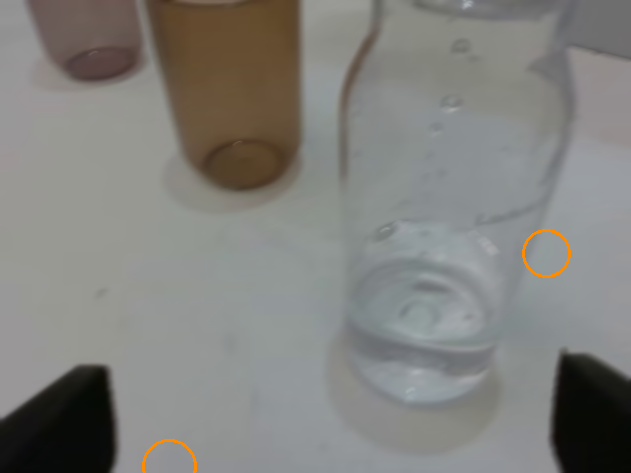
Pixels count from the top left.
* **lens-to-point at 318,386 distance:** 260 millimetres
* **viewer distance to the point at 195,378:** 270 millimetres
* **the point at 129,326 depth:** 291 millimetres
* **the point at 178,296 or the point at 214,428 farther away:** the point at 178,296
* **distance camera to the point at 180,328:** 290 millimetres
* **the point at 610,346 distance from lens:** 278 millimetres
